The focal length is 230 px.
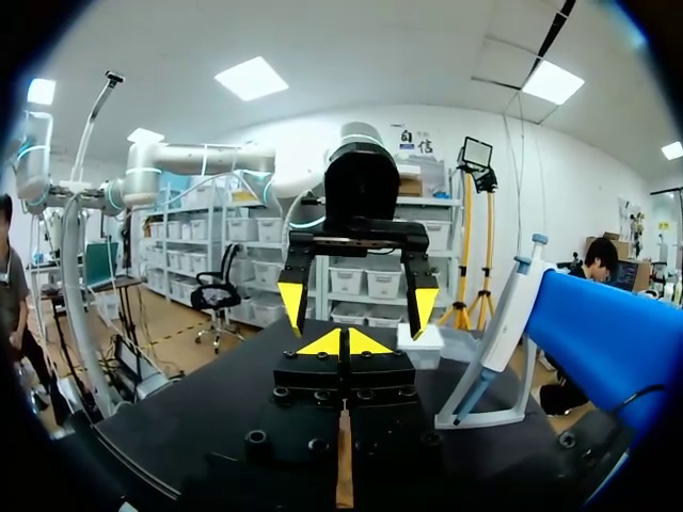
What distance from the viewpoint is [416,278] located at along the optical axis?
174 mm

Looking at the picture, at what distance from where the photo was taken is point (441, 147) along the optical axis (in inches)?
83.48

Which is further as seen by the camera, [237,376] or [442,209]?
[442,209]

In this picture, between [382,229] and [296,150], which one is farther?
[296,150]

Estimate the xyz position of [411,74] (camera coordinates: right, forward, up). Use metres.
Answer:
(0.631, 1.622, 1.684)

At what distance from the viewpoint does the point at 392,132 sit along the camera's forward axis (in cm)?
224.0

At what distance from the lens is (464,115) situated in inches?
79.58

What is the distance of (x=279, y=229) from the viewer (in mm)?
2033

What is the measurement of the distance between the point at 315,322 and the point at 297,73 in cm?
222.1

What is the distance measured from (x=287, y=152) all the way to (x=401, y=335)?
2607 mm

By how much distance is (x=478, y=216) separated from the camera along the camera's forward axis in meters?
2.011

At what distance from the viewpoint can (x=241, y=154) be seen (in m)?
0.615

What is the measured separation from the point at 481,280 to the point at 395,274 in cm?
105.6

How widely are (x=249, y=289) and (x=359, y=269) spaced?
1359mm

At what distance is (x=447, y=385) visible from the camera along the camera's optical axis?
1.181 ft

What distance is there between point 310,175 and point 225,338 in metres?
2.129

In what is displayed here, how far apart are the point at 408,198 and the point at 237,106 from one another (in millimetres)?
2361

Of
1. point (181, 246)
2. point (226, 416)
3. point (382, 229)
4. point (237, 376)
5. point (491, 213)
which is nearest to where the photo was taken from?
point (382, 229)

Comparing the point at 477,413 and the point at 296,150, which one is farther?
the point at 296,150

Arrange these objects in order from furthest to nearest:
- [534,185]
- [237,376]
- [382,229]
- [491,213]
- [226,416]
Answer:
[534,185] → [491,213] → [237,376] → [226,416] → [382,229]

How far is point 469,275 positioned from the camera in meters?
2.044

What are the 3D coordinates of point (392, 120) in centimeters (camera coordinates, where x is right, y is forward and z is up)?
(52.7, 223.3, 146.8)

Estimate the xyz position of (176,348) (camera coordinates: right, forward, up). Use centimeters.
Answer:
(-155.2, 148.0, -91.3)
